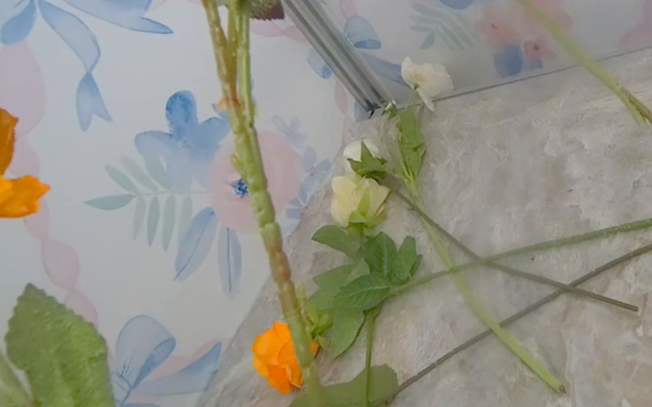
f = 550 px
Input: How much distance lies between the loose stems seen at (487, 270) and the spot at (424, 301), point to point? Roughly is fine. Spell it out.
Output: Seven centimetres.
Input: Find the depth of the loose stems seen at (487, 270). Roughly is fine. Spell it out.
Output: Fifty-two centimetres.
Input: Work out how far the spot at (492, 1) is from the camera's viewpoint. Roughly is fine. Spell it out.
Output: Sixty-eight centimetres.
Input: Give me the range from the camera to the spot at (70, 108). Roughly is fine. Spell it out.
Output: Sixty-eight centimetres.
Input: quick check: the spot at (94, 190) or the spot at (263, 351) closer to cam?
Output: The spot at (263, 351).
